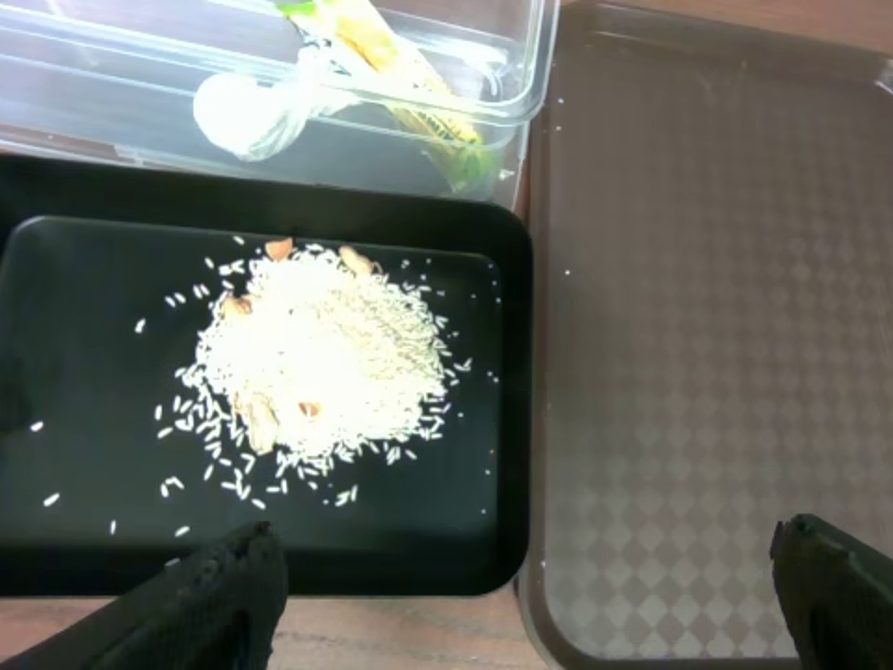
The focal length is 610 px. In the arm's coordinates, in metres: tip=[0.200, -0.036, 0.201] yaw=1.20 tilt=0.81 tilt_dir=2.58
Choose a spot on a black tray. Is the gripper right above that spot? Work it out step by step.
Black tray: at (47, 285)
Where the gripper would land: (435, 549)
Error right in the image ~ -0.197 m
Error up in the image ~ 0.119 m
Image right, in the arm's axes = (cos(yaw), sin(yaw)) = (cos(1.20), sin(1.20)) = (0.362, 0.932)
Image up, in the arm's axes = (-sin(yaw), cos(yaw)) = (-0.932, 0.362)
Move = error right * image right + error up * image up = -0.197 * (0.362, 0.932) + 0.119 * (-0.932, 0.362) = (-0.182, -0.141) m
New position = tip + move = (0.200, -0.036) + (-0.182, -0.141) = (0.018, -0.177) m
Distance to move = sqrt((-0.182)**2 + (-0.141)**2) = 0.230 m
Lined up (within 0.02 m)? 0.230 >= 0.02, so no
